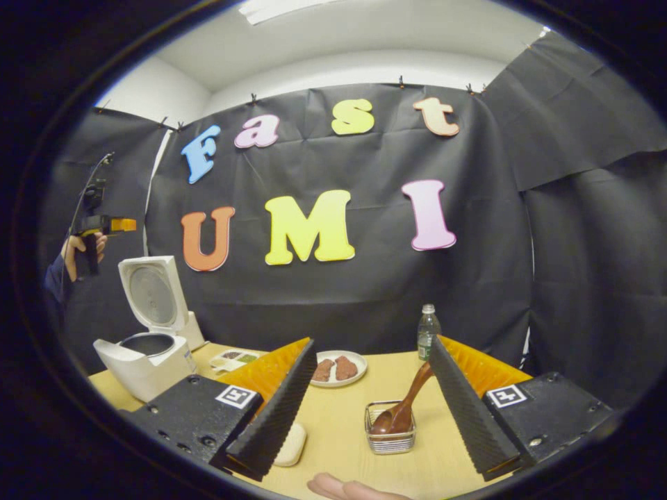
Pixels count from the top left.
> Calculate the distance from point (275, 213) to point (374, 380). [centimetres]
74.6 centimetres
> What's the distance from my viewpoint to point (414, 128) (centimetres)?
79.2 centimetres
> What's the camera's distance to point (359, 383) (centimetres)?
47.5 centimetres
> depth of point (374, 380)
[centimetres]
48.3 centimetres
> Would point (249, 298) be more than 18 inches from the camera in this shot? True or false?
True
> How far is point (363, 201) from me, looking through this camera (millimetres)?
816 millimetres
